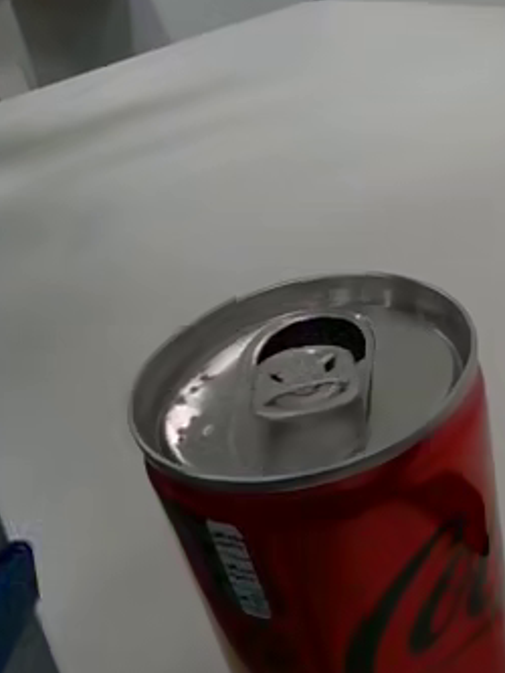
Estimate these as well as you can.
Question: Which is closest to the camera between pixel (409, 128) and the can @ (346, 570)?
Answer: The can @ (346, 570)

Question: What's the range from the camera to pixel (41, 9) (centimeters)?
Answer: 245.2 centimeters

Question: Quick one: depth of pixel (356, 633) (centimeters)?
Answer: 10.9 centimeters

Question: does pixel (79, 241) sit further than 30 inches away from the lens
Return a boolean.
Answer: False

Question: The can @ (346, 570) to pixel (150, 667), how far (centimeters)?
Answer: 12.1 centimeters

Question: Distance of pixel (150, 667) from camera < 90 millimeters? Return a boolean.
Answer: False

